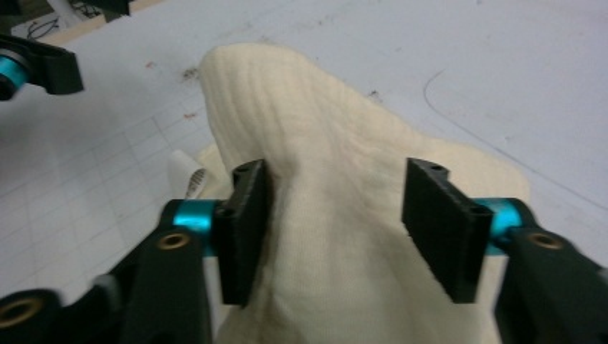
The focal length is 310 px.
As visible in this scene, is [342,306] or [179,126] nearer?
[342,306]

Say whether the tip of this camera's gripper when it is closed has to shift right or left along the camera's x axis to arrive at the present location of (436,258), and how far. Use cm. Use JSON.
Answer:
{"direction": "right", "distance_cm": 2.5}

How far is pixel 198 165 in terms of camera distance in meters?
0.19

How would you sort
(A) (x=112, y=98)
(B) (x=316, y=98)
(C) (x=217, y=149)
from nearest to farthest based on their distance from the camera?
1. (B) (x=316, y=98)
2. (C) (x=217, y=149)
3. (A) (x=112, y=98)

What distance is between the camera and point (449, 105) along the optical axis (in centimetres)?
20.3

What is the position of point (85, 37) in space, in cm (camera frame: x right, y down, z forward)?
(-24.2, -14.8, 34.2)

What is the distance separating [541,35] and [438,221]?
9.65 inches

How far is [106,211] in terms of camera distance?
19.0cm

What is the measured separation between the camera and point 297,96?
120 mm

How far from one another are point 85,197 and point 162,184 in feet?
0.17

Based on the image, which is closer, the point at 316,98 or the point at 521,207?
the point at 521,207

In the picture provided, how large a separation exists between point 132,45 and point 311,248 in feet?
1.07

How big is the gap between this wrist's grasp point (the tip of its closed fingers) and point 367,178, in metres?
0.04

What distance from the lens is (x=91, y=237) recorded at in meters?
0.18

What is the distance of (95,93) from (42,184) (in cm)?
9.7

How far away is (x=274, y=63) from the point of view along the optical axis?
12.5 centimetres

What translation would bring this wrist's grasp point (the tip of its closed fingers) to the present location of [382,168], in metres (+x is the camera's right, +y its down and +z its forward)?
(0.028, -0.008, 0.033)

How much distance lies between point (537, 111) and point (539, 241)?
16.4 centimetres

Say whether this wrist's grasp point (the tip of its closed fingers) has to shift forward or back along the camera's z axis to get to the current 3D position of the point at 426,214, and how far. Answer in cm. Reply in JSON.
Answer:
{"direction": "back", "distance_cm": 2.7}

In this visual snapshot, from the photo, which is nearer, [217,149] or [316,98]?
[316,98]

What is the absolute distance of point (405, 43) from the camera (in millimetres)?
253

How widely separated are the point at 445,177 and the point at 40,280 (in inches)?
8.11

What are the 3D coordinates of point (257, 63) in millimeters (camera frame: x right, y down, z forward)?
(-18, -43, 124)

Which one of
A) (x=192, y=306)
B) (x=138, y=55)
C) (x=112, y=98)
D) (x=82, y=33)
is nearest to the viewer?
(x=192, y=306)

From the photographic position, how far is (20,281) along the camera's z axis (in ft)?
0.55

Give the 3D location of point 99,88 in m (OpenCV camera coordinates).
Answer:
(-0.182, -0.075, 0.276)

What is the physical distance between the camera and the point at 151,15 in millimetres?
355
